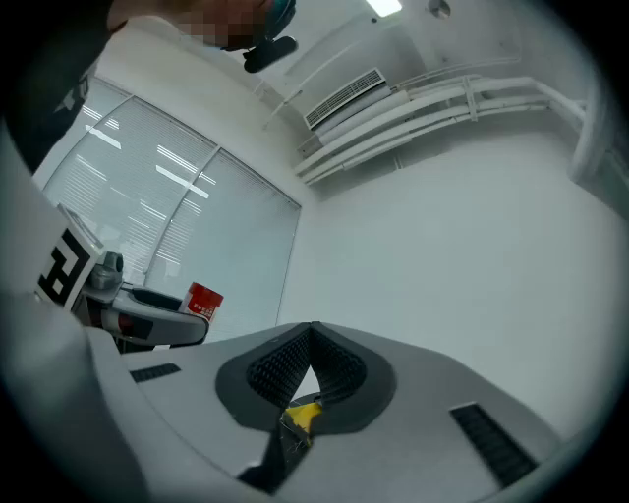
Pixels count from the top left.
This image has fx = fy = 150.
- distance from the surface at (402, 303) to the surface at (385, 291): 0.14 meters.
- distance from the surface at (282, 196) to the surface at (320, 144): 0.95 meters.
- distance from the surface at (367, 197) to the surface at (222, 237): 1.41 meters.
